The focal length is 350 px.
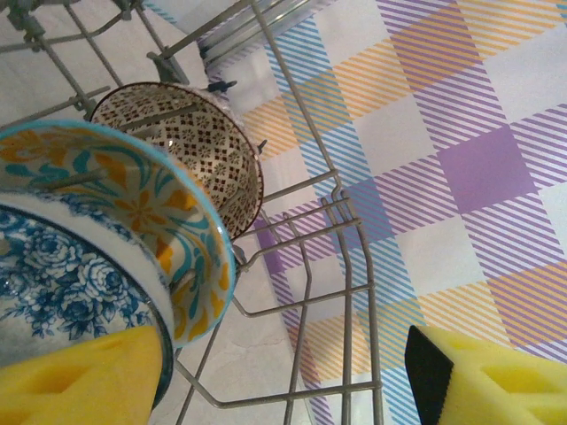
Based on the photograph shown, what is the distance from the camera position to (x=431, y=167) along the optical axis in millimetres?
463

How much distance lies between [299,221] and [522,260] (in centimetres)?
29.5

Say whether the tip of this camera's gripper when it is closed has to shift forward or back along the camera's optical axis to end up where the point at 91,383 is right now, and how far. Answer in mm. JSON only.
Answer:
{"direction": "back", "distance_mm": 30}

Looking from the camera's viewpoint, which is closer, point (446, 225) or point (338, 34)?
point (446, 225)

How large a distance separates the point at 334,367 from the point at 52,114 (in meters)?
0.472

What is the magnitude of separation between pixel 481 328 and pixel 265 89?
461 millimetres

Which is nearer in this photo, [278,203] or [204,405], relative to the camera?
[204,405]

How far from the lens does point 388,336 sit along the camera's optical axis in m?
0.487

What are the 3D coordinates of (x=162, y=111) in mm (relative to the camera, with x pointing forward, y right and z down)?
(210, -71, -62)

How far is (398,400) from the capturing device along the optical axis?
0.483 metres

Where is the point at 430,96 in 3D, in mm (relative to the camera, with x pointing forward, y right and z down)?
(461, 201, -156)

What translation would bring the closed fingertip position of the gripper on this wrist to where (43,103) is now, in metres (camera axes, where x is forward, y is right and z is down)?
(0.160, -0.174, -0.116)

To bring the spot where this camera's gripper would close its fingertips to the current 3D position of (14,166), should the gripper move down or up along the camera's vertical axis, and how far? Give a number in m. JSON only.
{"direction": "up", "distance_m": 0.054}

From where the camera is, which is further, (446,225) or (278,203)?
(278,203)

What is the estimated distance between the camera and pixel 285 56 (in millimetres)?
543

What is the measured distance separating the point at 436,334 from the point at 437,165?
1.394ft

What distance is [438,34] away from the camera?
455mm

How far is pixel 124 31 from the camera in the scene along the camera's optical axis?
0.376 m

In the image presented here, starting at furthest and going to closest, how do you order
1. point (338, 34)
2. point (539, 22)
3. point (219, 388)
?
point (338, 34) > point (539, 22) > point (219, 388)

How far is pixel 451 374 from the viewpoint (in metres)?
0.070

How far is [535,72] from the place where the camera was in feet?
1.359

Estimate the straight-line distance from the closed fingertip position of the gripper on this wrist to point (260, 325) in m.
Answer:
0.332

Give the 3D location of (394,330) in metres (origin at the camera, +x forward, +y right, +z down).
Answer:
(0.484, 0.161, 0.163)

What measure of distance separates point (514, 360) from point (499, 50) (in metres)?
0.483

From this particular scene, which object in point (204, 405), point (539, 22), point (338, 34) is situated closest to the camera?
point (204, 405)

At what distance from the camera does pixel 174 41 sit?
0.463 m

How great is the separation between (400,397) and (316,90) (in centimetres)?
45.7
